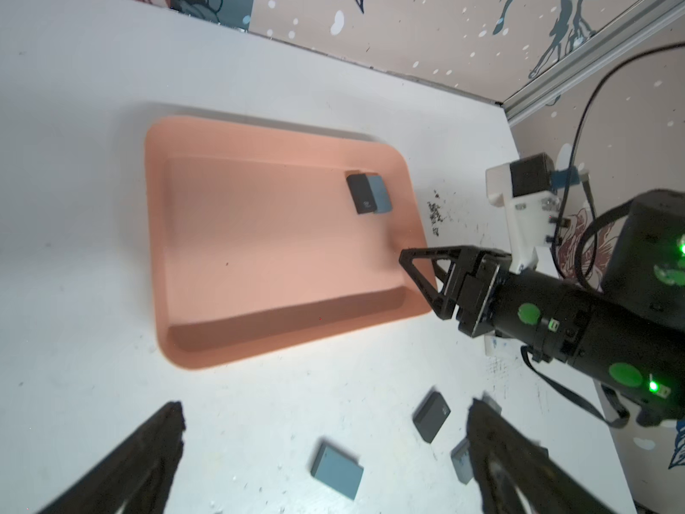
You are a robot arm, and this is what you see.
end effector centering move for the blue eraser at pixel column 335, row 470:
right 1cm and down 18cm
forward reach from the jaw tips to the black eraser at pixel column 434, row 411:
14cm
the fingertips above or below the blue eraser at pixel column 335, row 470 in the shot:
above
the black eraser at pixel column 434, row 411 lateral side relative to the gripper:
right
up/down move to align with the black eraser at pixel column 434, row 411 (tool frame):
down 20cm
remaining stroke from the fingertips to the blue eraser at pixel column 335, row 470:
8cm
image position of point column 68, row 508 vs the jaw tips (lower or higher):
lower
